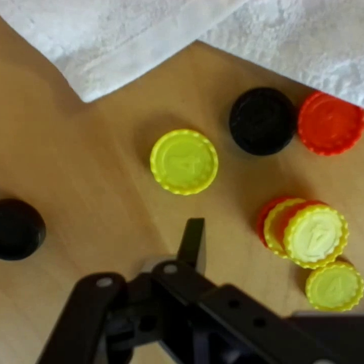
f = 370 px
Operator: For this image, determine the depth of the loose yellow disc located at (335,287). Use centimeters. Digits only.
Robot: 20.2
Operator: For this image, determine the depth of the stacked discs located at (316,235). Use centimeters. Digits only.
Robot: 17.3
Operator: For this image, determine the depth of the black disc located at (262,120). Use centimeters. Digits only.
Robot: 17.1
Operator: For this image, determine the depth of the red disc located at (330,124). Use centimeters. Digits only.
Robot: 17.3
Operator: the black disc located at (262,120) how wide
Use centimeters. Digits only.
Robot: 3.1
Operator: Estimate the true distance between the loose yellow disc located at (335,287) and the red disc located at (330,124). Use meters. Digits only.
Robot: 0.090
